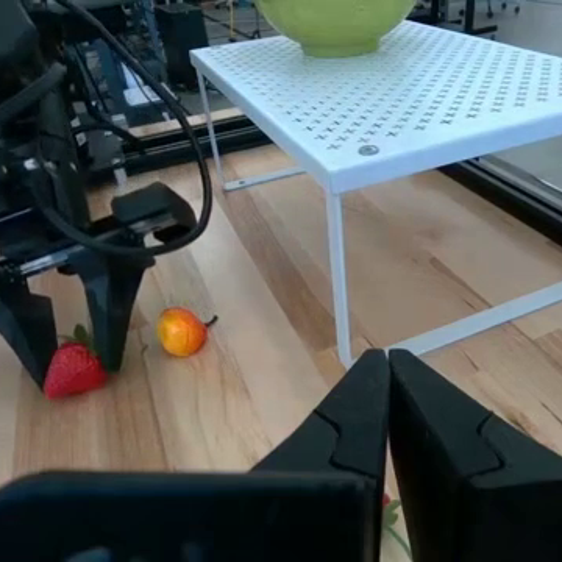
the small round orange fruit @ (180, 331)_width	3.4 centimeters.
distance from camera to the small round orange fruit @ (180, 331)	32.5 centimeters.
